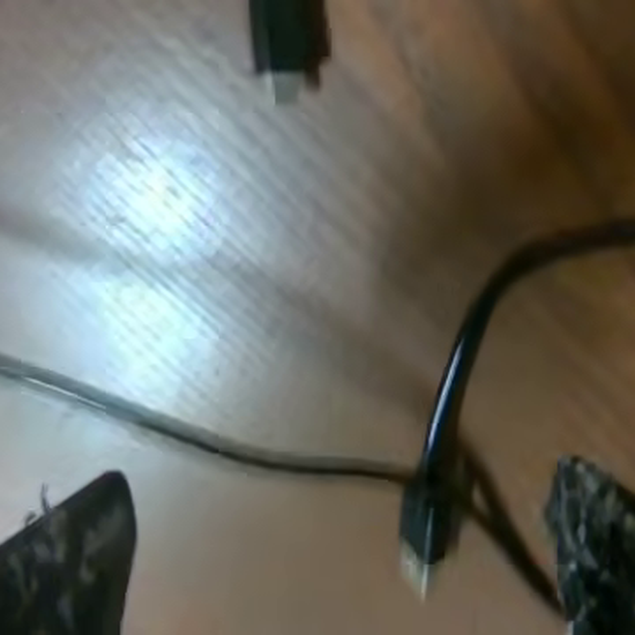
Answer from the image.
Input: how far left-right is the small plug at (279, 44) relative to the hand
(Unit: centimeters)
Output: 1.0 centimeters left
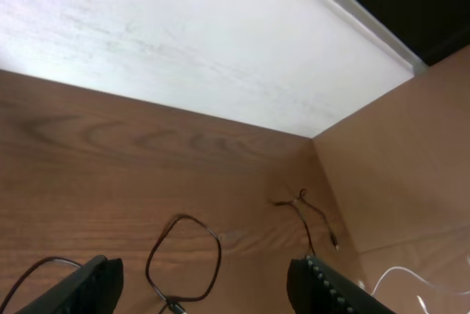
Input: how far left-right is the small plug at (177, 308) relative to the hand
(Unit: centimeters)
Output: 4.9 centimeters left
